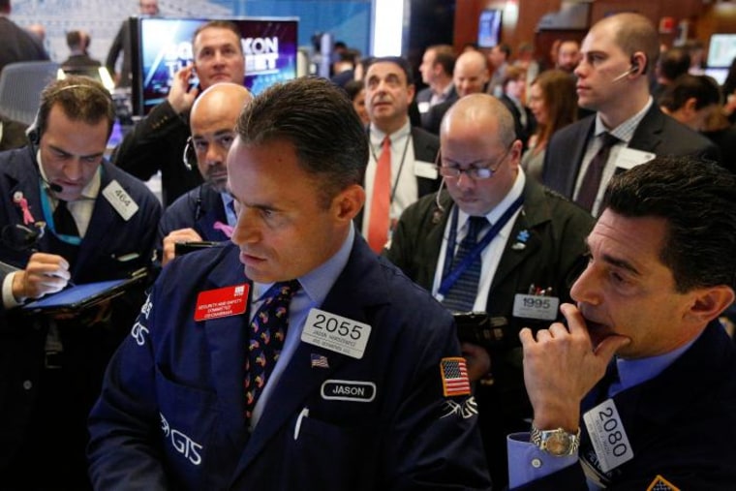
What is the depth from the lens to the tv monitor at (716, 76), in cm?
1025.8
